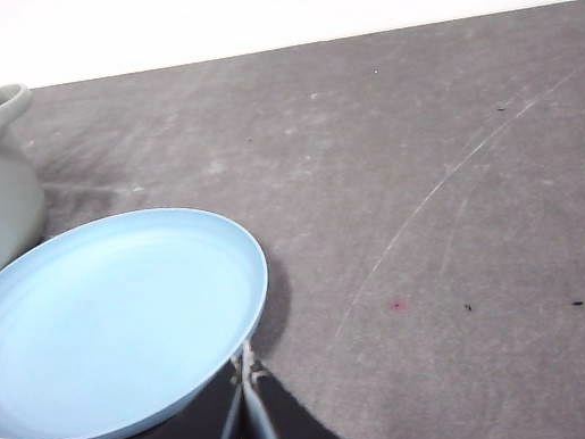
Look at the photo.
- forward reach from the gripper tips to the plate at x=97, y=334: 16 cm
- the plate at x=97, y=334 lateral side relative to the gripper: left
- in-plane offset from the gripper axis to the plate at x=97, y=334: left: 9 cm and down: 8 cm
